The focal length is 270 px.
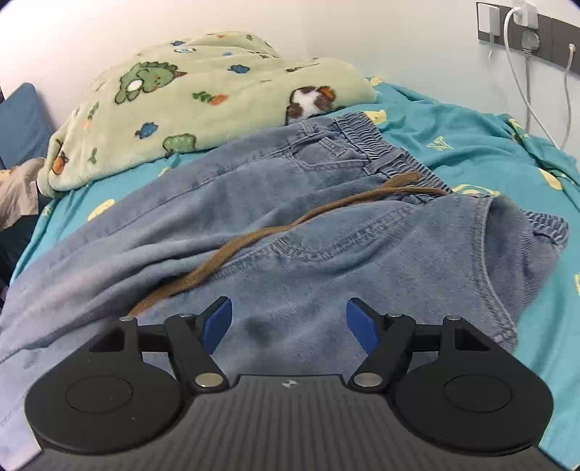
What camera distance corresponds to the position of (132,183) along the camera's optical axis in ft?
1.484

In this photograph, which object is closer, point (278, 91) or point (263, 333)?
point (263, 333)

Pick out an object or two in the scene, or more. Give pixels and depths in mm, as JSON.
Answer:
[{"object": "brown drawstring", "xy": [290, 225], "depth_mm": 233}, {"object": "teal sheet", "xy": [471, 144], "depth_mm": 334}, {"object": "green dinosaur-print blanket", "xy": [203, 101], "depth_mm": 518}]

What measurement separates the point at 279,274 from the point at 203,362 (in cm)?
13.2

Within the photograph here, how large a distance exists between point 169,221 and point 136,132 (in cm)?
37.5

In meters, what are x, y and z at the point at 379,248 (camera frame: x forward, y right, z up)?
(0.188, 0.064, -0.010)

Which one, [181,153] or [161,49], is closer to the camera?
[181,153]

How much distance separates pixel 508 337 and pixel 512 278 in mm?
39

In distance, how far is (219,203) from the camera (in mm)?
308

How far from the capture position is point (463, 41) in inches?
13.83

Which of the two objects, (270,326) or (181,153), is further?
(181,153)

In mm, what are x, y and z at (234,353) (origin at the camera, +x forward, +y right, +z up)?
(158, -35, -75)

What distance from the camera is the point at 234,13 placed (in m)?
0.857

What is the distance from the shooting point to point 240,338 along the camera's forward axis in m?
0.164

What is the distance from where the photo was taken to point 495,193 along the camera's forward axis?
24.9 centimetres

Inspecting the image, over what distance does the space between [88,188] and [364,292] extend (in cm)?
65.0

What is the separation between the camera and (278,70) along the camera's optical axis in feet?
1.947

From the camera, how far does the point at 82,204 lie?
466 mm
